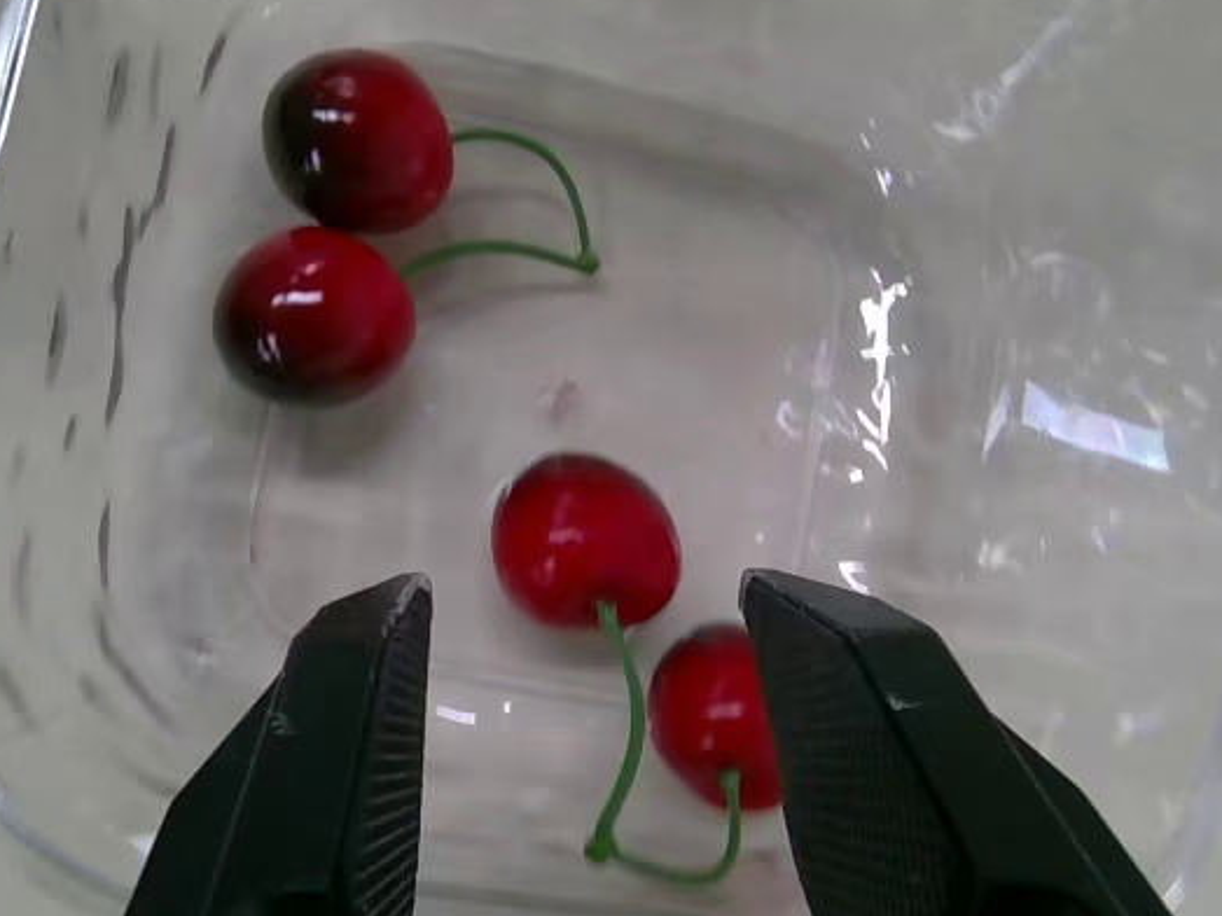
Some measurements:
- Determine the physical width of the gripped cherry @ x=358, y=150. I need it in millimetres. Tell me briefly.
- Probably around 30 mm.
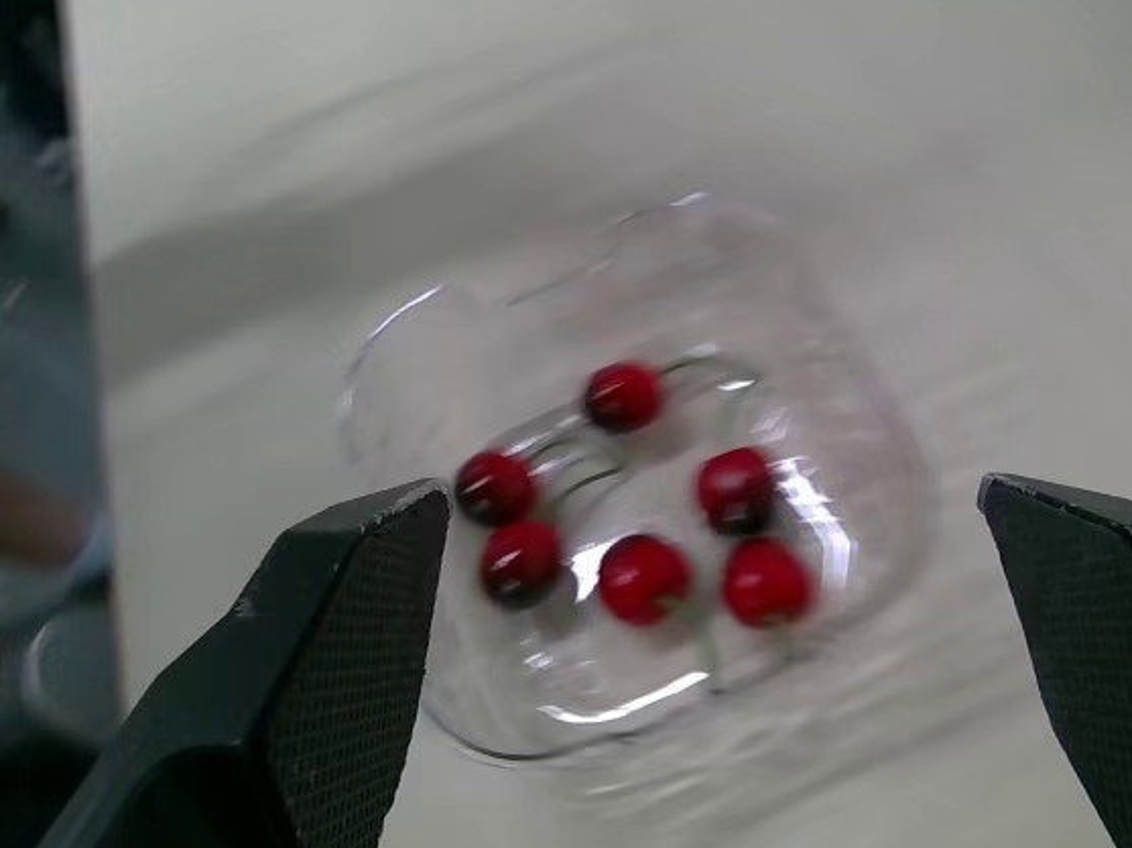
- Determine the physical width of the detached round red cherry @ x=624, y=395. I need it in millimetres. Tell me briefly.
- Probably around 29 mm.
